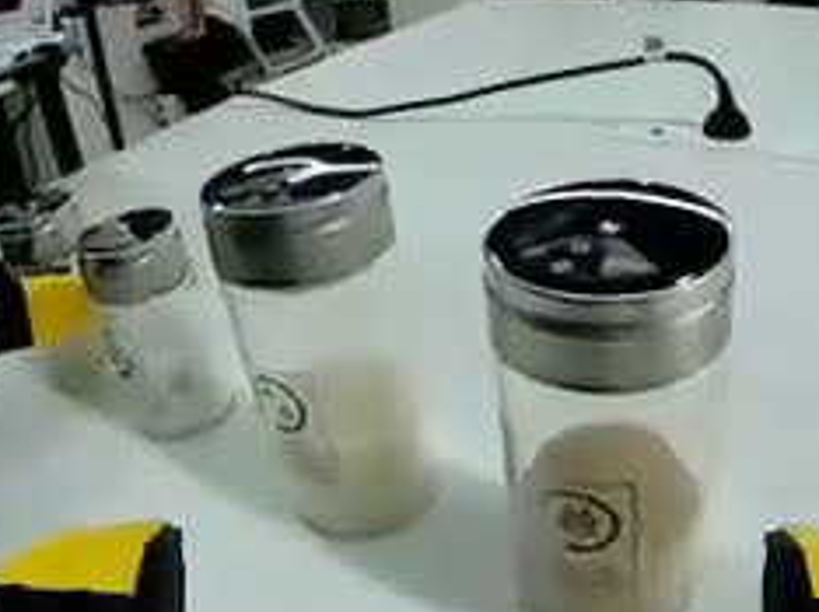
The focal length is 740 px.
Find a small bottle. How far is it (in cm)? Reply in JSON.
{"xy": [295, 215], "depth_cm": 18.4}
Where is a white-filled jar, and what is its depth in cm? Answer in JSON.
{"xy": [607, 274], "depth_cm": 13.9}
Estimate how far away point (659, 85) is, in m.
0.661
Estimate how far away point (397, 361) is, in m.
0.216
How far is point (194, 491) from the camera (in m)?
0.251
